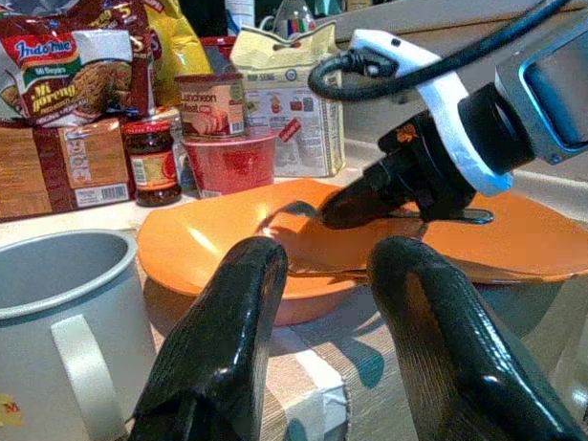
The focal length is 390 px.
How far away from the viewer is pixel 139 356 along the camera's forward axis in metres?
0.199

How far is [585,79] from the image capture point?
152 mm

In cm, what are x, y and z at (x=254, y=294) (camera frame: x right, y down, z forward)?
(-0.7, 1.3, 7.1)

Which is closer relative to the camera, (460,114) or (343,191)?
(460,114)

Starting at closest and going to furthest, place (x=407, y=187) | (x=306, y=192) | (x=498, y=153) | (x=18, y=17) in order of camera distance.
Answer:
1. (x=498, y=153)
2. (x=407, y=187)
3. (x=306, y=192)
4. (x=18, y=17)

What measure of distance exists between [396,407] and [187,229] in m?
0.197

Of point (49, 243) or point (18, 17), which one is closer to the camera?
point (49, 243)

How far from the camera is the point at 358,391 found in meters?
0.231

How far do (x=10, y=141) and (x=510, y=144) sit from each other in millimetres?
524

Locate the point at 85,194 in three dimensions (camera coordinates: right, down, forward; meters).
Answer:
(-0.275, -0.034, 0.518)

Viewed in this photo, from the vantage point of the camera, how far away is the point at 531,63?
0.528 ft

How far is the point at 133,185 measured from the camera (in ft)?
1.776

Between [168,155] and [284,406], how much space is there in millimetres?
397

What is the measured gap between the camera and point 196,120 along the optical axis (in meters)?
0.523

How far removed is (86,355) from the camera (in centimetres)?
15.0

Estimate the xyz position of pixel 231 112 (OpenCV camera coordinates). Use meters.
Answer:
(-0.081, -0.140, 0.508)

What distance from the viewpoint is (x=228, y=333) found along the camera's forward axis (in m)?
0.063

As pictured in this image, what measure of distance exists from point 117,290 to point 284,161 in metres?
0.456

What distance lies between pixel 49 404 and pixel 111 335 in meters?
0.035

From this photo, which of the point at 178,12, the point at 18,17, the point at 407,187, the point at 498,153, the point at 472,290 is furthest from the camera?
the point at 178,12

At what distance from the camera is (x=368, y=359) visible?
0.234m

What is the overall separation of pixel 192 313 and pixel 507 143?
166 mm

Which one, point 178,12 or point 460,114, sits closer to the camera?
point 460,114
